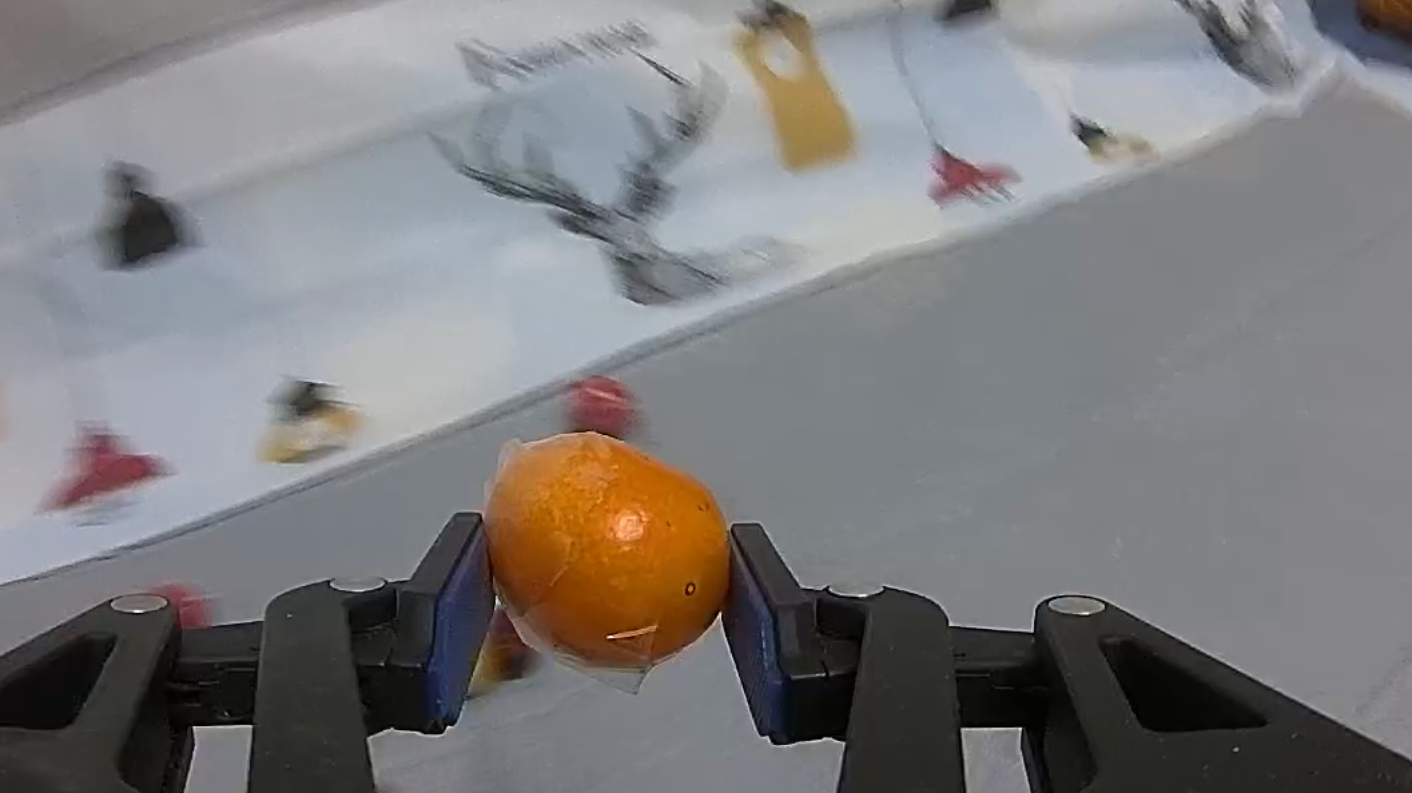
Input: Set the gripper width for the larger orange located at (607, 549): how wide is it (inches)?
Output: 1.4 inches
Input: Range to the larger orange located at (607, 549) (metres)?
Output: 0.124 metres
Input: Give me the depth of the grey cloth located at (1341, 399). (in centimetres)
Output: 39.7 centimetres
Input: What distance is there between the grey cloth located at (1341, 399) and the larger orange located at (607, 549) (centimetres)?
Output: 45.4 centimetres
